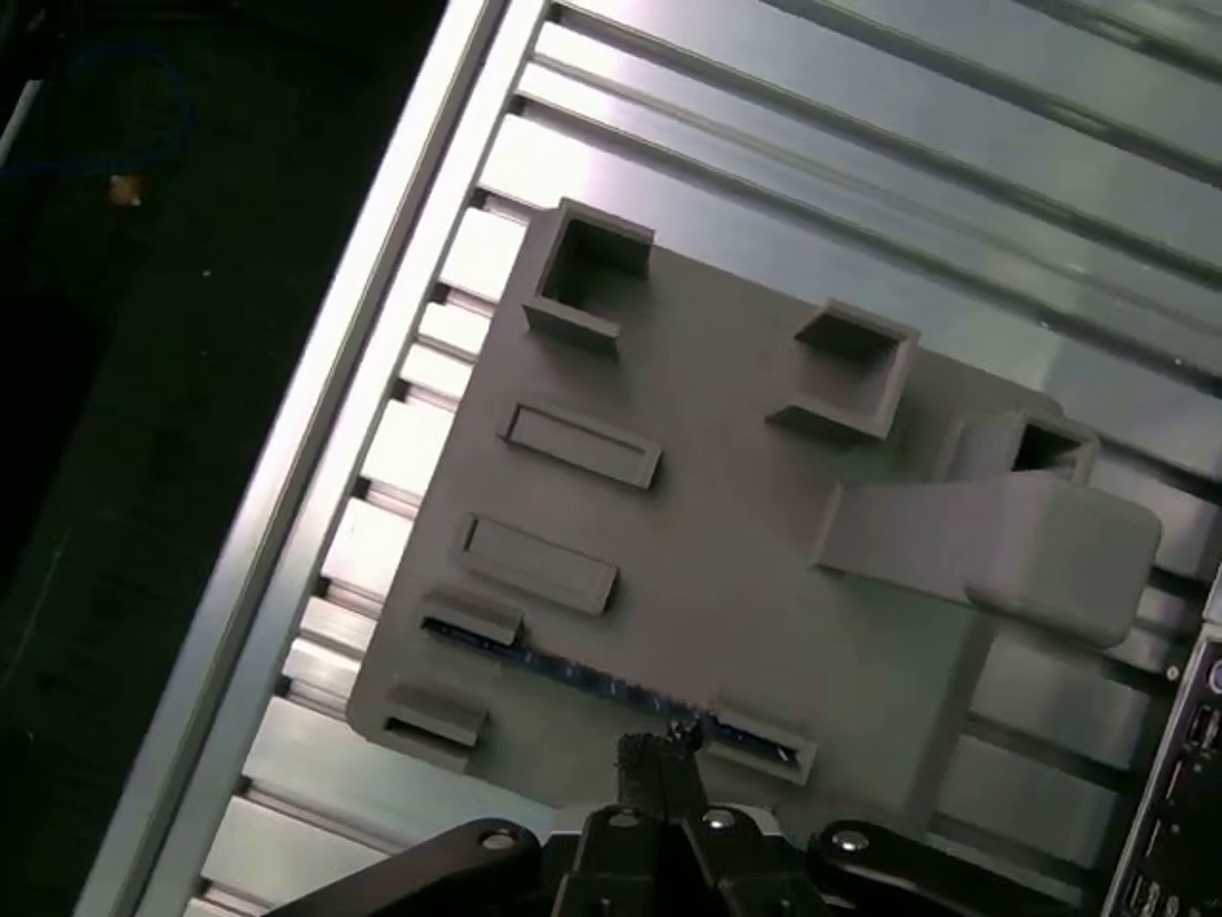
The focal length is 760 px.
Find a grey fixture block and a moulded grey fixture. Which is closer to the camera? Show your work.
Grey fixture block: pixel (1051, 553), depth ≈ 14.3 cm
Moulded grey fixture: pixel (850, 381), depth ≈ 28.0 cm
Compare the depths: 14.3 < 28.0
Answer: grey fixture block
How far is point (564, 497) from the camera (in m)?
0.28
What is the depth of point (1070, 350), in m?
0.29
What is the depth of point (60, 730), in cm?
105.2
